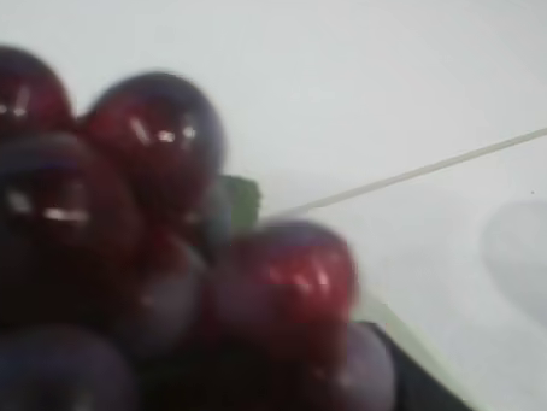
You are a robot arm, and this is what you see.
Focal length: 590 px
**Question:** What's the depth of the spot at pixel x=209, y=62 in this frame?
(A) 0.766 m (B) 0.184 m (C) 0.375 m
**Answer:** (C)

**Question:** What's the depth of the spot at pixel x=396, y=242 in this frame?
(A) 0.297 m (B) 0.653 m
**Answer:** (A)

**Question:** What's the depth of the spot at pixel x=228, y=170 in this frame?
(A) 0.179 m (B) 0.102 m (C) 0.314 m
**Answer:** (C)

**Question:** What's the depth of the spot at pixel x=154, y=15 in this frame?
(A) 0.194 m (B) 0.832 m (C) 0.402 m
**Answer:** (C)

